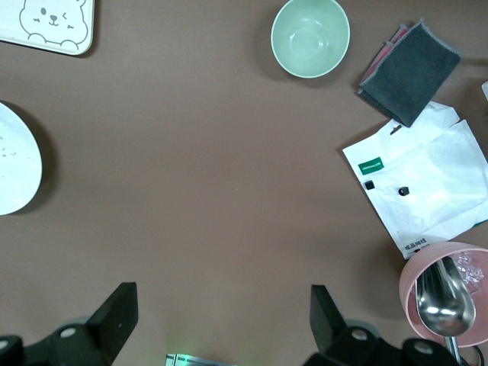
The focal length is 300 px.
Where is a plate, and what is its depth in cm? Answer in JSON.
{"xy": [20, 163], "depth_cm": 55.5}
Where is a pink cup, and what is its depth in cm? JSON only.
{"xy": [438, 251], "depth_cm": 51.6}
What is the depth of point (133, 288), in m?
0.146
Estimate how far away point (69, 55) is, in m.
0.513
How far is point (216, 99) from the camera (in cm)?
52.4
